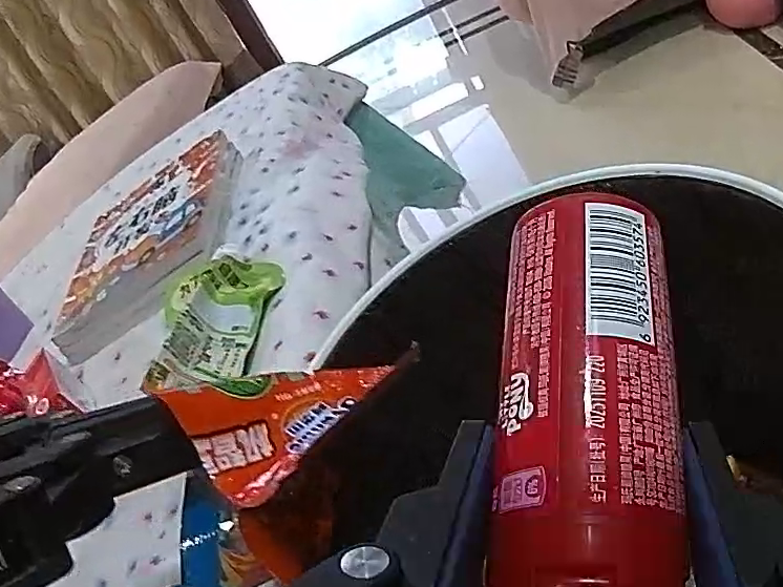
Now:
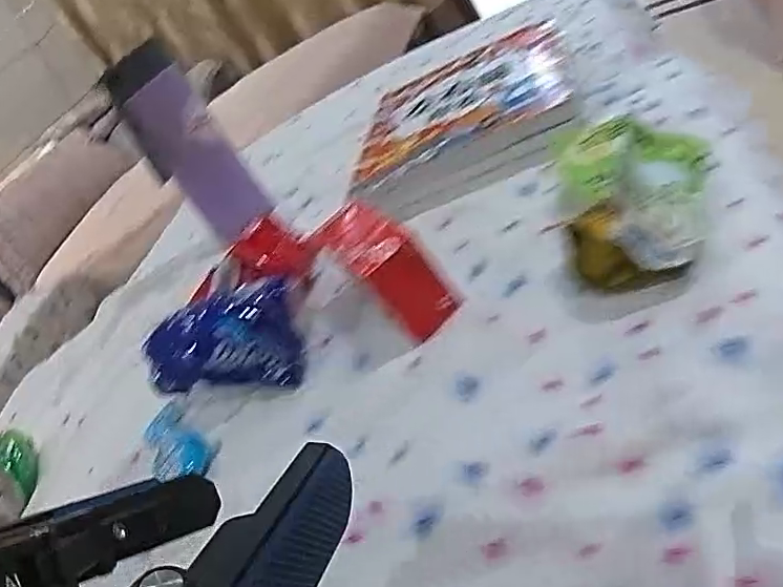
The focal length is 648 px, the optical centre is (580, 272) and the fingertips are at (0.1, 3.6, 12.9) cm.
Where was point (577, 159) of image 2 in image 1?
[176, 306]
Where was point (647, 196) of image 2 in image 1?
[210, 346]
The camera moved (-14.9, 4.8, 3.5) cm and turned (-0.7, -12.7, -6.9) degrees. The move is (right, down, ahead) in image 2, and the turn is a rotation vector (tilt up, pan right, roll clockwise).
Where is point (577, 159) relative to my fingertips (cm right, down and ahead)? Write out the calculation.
Same point in image 1: (176, 306)
Lens distortion: too large to triangulate
Estimated depth ≈ 31.6 cm
Right of the camera = (x − centre x) × depth / focal length = (577 − 580) × 31.6 / 648 = -0.1 cm
Down from the camera = (y − centre y) × depth / focal length = (159 − 272) × 31.6 / 648 = -5.5 cm
From the fingertips = (right, down, depth) − fingertips = (-0.1, -5.5, 31.6) − (0.1, 3.6, 12.9) = (-0.2, -9.1, 18.7) cm
Would the fingertips close on that exact spot? no
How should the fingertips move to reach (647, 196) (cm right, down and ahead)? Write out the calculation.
Same point in image 1: (210, 346)
Lens distortion: too large to triangulate
Estimated depth ≈ 28.1 cm
Right of the camera = (x − centre x) × depth / focal length = (647 − 580) × 28.1 / 648 = 2.9 cm
Down from the camera = (y − centre y) × depth / focal length = (196 − 272) × 28.1 / 648 = -3.3 cm
From the fingertips = (right, down, depth) − fingertips = (2.9, -3.3, 28.1) − (0.1, 3.6, 12.9) = (2.8, -6.9, 15.2) cm
Would the fingertips close on that exact spot? no
